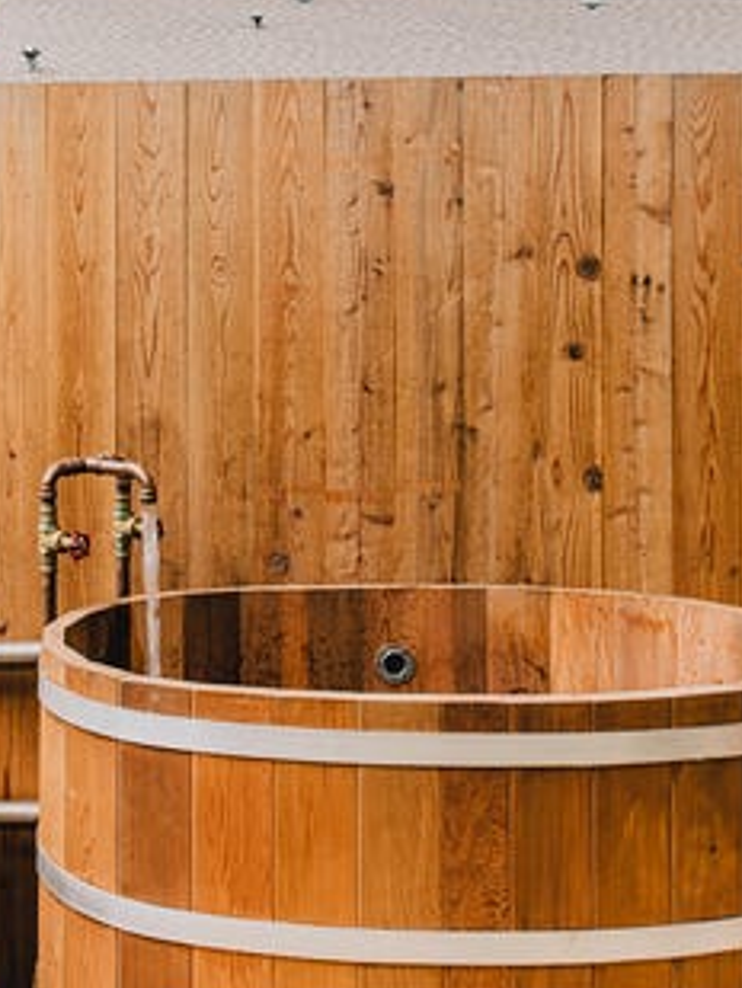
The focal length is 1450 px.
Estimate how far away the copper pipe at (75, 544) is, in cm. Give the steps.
Edge pixels: (52, 464), (51, 624)
Real size ≈ 32.5 cm
Size in pixels = √((52 - 51)² + (624 - 464)²) = 160 px
Distance from the camera = focal length × real size / size in pixels = 1450 × 32.5 / 160 = 294.5 cm
